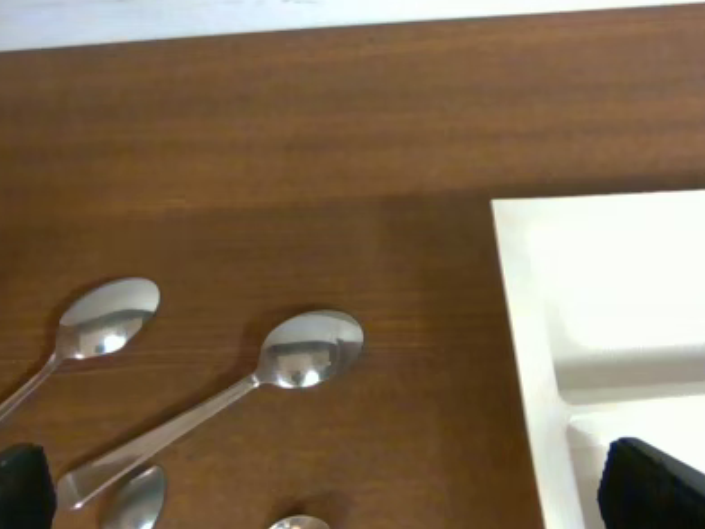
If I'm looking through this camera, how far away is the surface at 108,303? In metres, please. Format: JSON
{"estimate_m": 0.342}

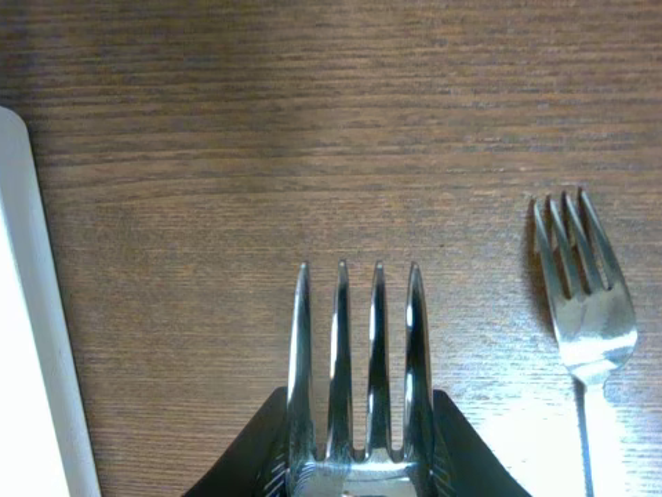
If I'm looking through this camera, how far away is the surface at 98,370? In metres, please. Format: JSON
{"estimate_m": 0.191}

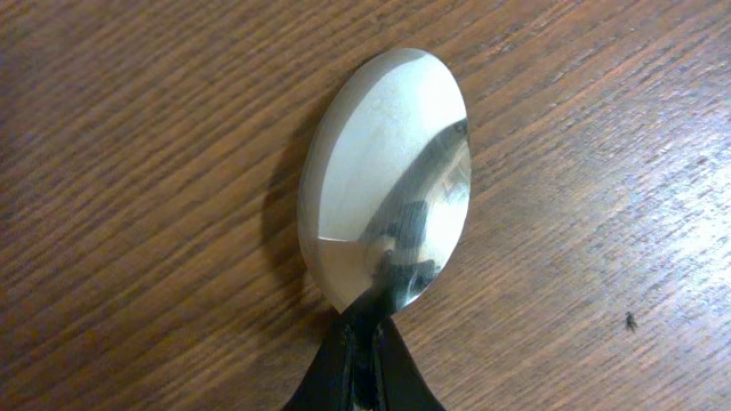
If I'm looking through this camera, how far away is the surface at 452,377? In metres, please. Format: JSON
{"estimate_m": 0.101}

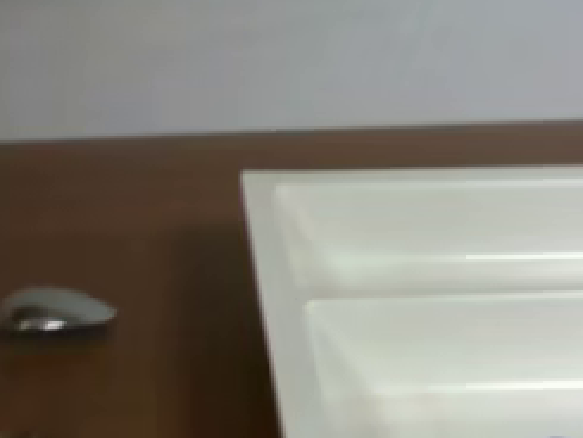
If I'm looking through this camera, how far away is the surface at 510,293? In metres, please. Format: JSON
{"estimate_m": 0.358}

